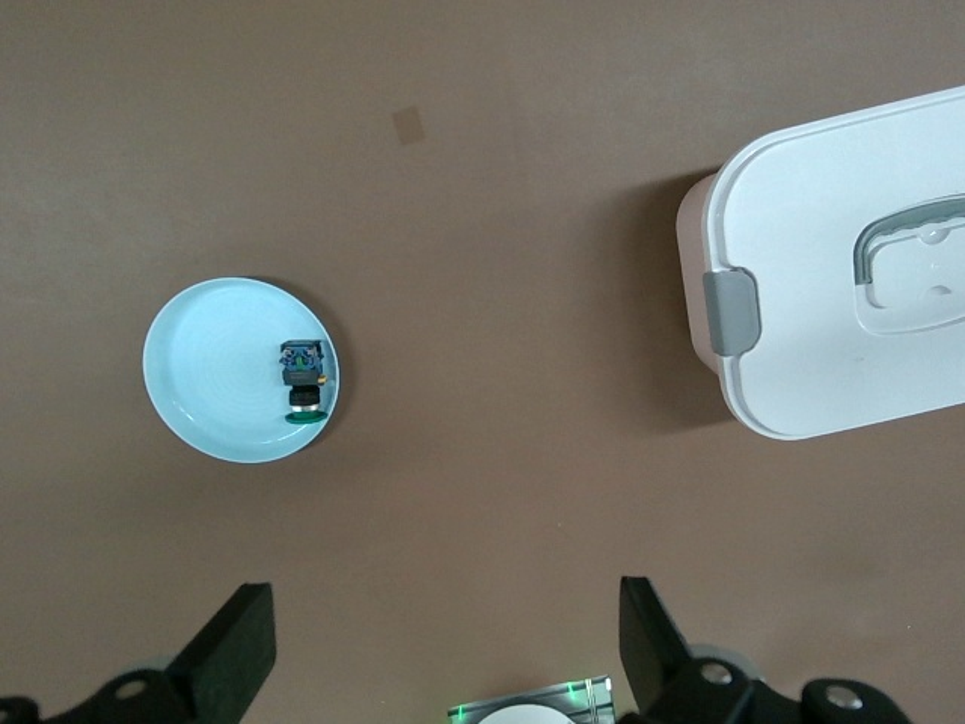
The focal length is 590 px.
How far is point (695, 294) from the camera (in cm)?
50.5
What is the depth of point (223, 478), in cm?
60.2
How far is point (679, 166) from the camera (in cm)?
54.7
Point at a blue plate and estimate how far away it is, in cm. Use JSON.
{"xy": [213, 346], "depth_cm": 56.7}
